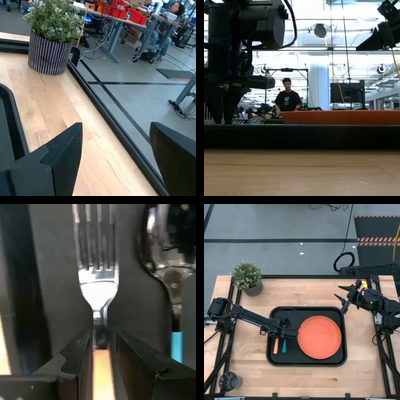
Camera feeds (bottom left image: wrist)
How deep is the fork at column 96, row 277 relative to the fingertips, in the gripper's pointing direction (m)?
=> 0.016 m
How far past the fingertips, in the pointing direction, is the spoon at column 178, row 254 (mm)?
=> 11 mm
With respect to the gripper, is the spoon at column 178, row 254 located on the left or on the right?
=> Right
